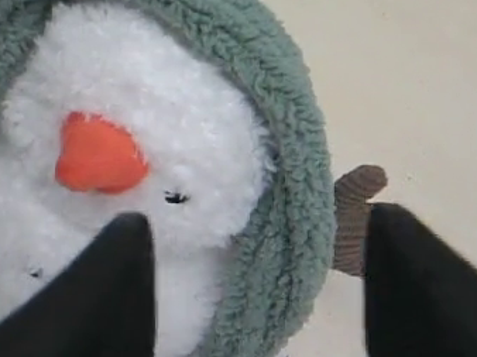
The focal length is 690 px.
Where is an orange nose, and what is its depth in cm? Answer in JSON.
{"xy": [99, 160], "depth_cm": 20.7}
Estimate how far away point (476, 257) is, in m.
0.409
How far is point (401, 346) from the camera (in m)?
0.096
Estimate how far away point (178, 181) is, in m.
0.212
